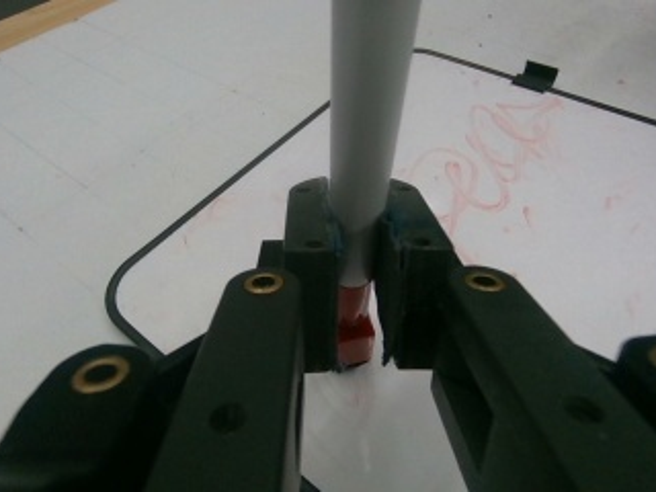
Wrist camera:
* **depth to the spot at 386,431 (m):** 0.121
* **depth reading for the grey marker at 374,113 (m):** 0.078
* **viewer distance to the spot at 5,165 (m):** 0.206
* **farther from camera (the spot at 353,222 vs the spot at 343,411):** spot at 343,411
